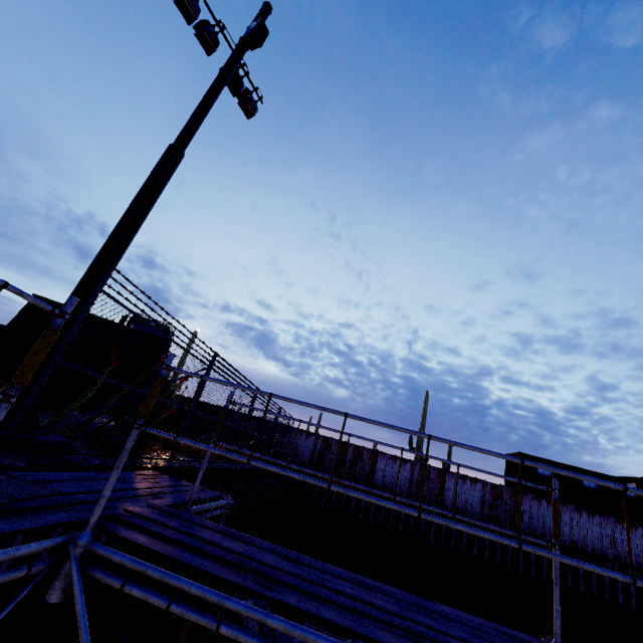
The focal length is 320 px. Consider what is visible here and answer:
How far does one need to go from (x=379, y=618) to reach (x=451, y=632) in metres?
0.62

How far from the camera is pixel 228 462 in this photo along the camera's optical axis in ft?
35.0

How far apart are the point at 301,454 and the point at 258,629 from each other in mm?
8468

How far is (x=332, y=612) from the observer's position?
2.18 meters

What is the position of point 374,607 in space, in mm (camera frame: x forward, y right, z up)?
(2498, 410, -2221)

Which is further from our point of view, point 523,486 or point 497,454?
point 523,486

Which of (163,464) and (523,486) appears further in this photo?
(523,486)

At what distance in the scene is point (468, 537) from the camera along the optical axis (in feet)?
51.2

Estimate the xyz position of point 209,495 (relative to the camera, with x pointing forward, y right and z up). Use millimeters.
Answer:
(4773, -1663, -2588)

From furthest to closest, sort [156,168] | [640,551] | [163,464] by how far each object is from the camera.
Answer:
[640,551] → [163,464] → [156,168]

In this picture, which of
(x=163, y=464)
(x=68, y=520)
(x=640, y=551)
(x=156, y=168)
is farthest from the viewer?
(x=640, y=551)

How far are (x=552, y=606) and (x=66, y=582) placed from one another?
66.1ft

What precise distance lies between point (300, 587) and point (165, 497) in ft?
7.64

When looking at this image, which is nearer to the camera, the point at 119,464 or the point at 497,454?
the point at 497,454

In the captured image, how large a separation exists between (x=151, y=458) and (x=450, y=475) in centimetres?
1757

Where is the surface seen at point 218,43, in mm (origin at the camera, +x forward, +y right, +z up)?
(7785, -2494, 6727)

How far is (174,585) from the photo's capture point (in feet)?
6.88

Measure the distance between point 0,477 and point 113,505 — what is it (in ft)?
3.09

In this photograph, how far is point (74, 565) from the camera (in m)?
2.16

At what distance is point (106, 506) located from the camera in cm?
293

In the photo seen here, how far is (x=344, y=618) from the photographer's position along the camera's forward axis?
7.04ft

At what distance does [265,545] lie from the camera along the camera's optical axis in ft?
10.4

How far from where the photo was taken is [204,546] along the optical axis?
8.81 feet
